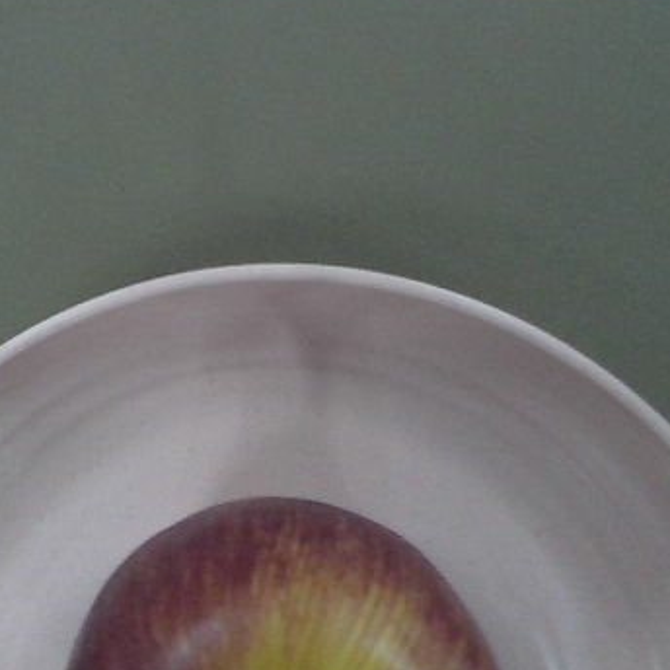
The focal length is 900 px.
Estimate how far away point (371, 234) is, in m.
0.198
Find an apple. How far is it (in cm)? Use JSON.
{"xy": [261, 595], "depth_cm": 13.1}
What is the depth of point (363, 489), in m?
0.189
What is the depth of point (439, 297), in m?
0.172
